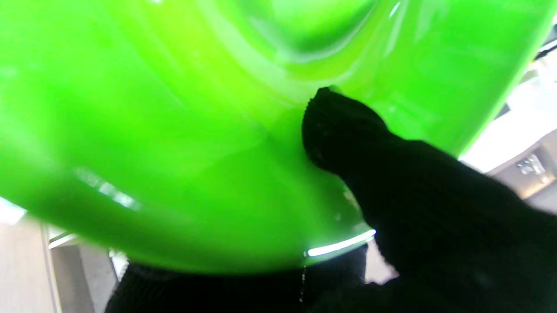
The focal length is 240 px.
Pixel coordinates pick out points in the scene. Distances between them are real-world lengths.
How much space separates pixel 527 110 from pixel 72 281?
1392 millimetres

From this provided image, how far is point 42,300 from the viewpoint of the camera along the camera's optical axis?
18.46 inches

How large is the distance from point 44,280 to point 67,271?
0.134 ft

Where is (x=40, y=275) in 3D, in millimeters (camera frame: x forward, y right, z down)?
(485, -477, 250)

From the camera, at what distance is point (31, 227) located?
1.669 ft

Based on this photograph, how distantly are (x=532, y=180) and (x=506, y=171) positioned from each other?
104 millimetres

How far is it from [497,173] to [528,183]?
12.7 centimetres

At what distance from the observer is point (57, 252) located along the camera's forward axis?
0.52m

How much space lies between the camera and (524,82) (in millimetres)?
795

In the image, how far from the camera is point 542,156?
748mm

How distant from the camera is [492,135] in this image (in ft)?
2.38

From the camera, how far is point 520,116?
30.12 inches

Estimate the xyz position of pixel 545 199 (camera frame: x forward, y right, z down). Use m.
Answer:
(0.733, 0.872, 0.139)

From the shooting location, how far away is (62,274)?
20.10 inches

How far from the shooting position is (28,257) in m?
0.49

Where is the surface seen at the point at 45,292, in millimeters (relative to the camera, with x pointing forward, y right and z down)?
(477, -457, 281)

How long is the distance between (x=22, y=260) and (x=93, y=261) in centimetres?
12.8
